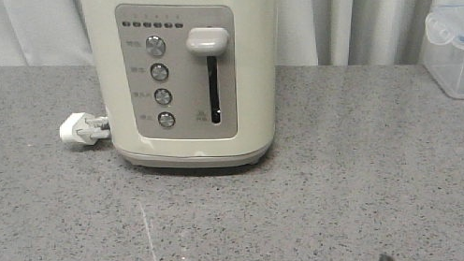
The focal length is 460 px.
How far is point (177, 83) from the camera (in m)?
0.36
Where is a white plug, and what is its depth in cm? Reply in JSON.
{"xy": [81, 127], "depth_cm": 43.9}
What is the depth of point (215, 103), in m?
0.37
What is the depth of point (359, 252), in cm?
35.4
